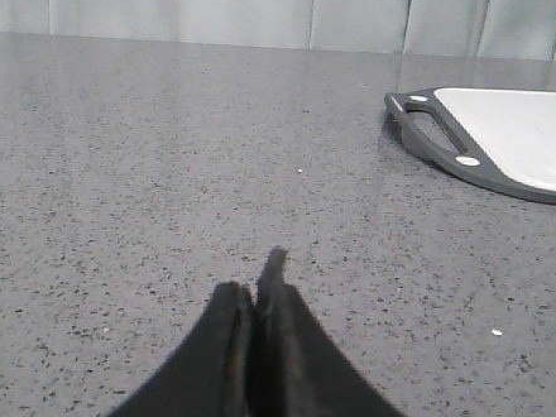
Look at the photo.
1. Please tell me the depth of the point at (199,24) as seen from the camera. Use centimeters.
Somewhere near 74.5 centimeters.
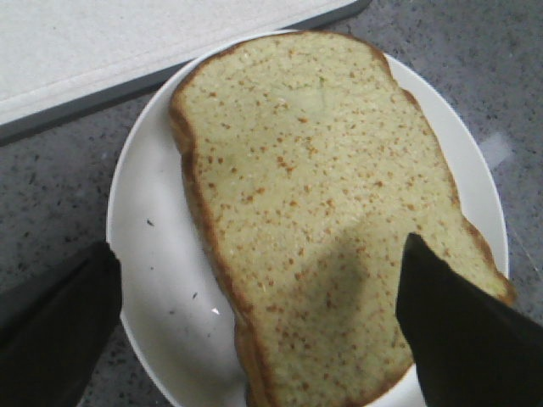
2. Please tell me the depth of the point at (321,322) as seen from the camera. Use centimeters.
Somewhere near 14.7 centimeters.
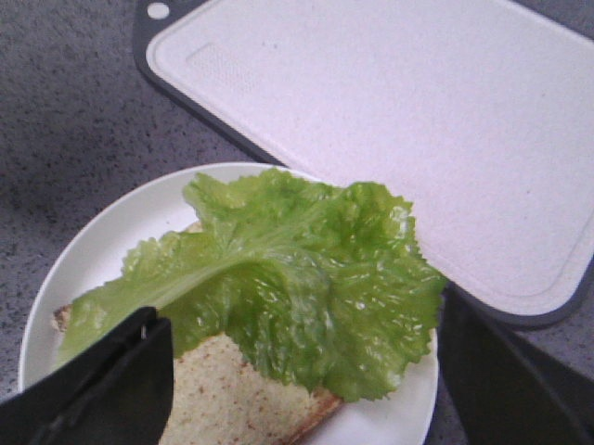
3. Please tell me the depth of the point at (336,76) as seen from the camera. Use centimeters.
Somewhere near 31.8 centimeters.
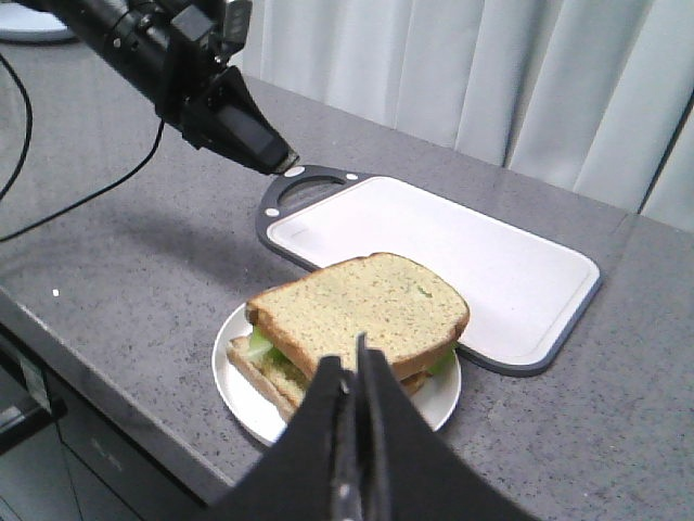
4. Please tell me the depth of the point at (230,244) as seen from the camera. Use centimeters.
Somewhere near 54.7 centimeters.
